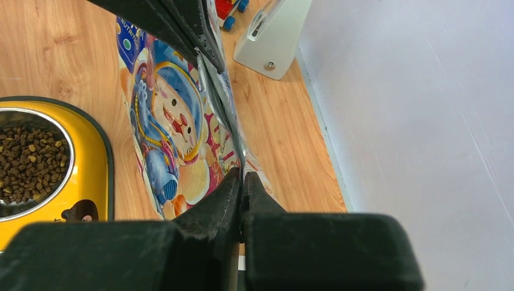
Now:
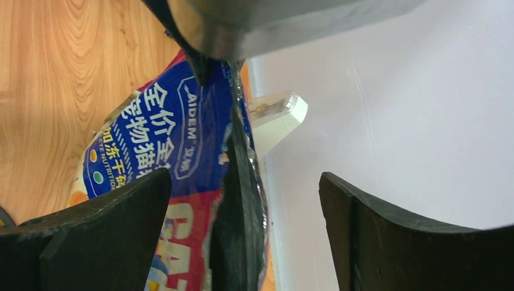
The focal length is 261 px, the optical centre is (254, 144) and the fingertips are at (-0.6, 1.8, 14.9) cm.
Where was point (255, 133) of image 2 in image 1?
[270, 24]
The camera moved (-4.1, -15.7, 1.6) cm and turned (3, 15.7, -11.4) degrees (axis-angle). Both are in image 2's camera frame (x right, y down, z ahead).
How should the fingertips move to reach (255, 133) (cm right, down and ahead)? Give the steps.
Same point in image 1: (270, 24)
Lens distortion: small
Corrected for the turn = (270, 24) rotated by (-3, -15.7, 11.4) degrees = (221, 38)
Disparity in y = 38 - 133 = -95 px
Pixels from centre = 38 - 144 = -106 px
Depth = (focal length · move down - pixels from centre · move ahead) / disparity = (261 · (-15.7) - (-106) · 1.6) / (-95) = (-4097.7 - (-169.6)) / (-95) = -3928.1 / (-95) = 41.3 cm
Right of the camera = (x - centre x) · depth / focal length = (255 - 254) · 41.3 / 261 = 0.2 cm
Down from the camera = (y - centre y) · depth / focal length = (133 - 144) · 41.3 / 261 = -1.7 cm
From the fingertips = (right, down, depth) - fingertips = (0.2, -1.7, 41.3) - (-0.6, 1.8, 14.9) = (0.8, -3.5, 26.4) cm
Would closing now pinch that exact spot? no
